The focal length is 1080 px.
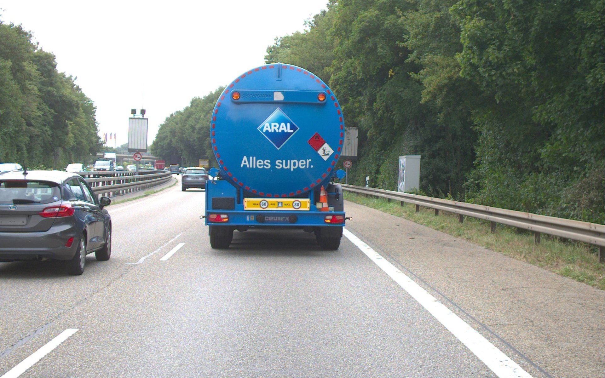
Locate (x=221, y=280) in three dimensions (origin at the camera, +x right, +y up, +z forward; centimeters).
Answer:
(-109, -130, 1486)

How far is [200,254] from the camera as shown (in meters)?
19.2

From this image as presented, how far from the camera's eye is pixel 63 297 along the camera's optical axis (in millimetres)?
12614

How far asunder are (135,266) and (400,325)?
23.1 ft

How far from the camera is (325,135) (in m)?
18.3

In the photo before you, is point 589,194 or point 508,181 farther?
point 508,181

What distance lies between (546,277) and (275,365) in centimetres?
825

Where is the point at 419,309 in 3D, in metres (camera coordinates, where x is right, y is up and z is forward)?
(1.31, -1.37, 11.93)

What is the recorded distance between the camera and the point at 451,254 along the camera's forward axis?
19985 mm

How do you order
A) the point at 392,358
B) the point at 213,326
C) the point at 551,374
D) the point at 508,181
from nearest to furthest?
1. the point at 551,374
2. the point at 392,358
3. the point at 213,326
4. the point at 508,181

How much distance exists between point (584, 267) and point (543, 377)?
8.86m

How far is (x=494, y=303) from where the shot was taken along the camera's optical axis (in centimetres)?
1260

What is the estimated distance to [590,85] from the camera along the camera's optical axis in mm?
25712

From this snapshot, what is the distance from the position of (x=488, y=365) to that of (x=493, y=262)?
10010 mm

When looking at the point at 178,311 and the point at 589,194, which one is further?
the point at 589,194

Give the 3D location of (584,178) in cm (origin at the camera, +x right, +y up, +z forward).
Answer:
(835, 21, 3177)

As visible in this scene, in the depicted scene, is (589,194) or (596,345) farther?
(589,194)

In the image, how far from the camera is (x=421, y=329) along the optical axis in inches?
411

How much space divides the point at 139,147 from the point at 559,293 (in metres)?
62.3

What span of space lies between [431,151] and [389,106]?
2.88 metres

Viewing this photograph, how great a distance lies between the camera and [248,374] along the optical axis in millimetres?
8061

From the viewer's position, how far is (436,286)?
47.1 feet

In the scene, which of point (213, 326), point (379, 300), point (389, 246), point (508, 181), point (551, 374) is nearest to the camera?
point (551, 374)
